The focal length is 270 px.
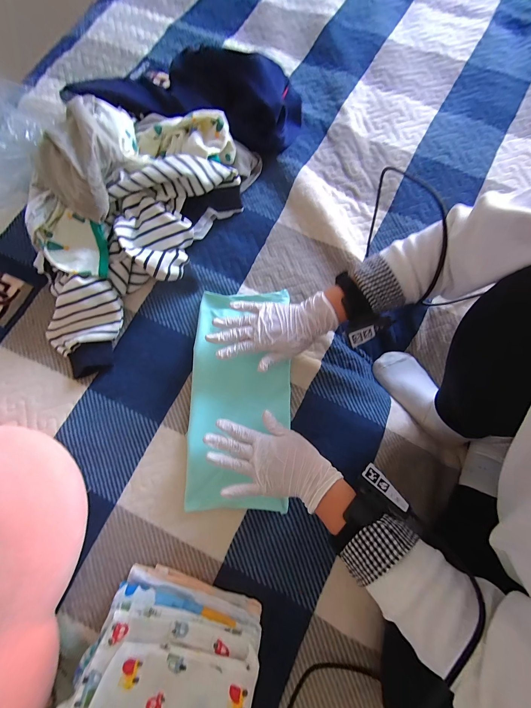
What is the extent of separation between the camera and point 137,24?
0.65 meters

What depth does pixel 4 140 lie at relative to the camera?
1.672 feet

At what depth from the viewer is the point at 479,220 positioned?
0.865ft

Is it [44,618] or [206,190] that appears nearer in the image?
[44,618]

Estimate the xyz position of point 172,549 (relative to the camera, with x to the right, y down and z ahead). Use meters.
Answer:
(-0.142, 0.297, 0.408)

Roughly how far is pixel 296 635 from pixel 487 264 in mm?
589

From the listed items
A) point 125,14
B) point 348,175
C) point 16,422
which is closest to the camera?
point 16,422

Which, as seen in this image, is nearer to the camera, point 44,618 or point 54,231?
point 44,618

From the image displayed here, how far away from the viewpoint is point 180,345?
1.578 ft

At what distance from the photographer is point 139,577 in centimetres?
36.7

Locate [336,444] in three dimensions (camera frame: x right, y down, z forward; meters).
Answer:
(0.116, 0.149, 0.441)

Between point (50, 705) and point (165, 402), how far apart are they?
0.44 m

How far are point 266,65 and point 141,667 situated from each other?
906 mm

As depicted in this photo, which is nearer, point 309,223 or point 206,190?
point 206,190

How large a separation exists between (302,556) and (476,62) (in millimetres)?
1060

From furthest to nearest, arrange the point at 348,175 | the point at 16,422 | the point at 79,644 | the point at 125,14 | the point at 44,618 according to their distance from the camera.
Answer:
the point at 125,14 > the point at 348,175 > the point at 16,422 > the point at 79,644 > the point at 44,618

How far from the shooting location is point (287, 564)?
1.304 ft

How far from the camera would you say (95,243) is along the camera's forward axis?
0.44m

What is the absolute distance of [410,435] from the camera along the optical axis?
0.48 metres

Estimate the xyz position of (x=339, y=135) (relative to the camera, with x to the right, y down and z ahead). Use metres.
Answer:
(0.156, -0.461, 0.567)

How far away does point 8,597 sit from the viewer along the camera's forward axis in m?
0.32

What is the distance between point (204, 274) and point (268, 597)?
0.58m

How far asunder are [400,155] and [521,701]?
762mm
